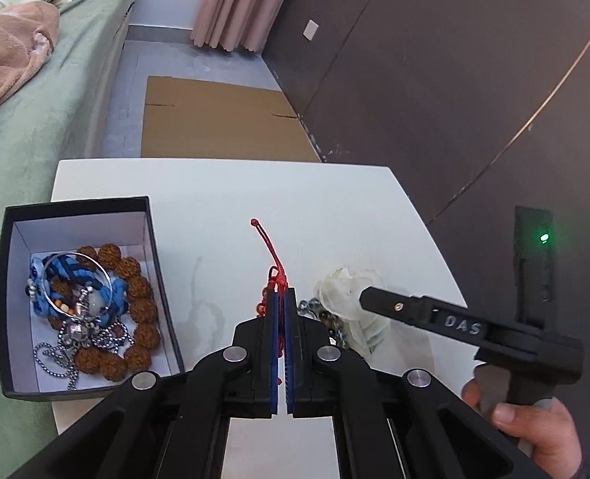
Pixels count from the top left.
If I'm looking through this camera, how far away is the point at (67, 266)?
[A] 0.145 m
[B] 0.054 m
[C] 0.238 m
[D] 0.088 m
A

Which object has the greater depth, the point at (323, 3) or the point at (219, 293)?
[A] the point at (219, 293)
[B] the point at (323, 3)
B

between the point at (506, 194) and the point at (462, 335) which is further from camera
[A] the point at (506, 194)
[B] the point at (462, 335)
A

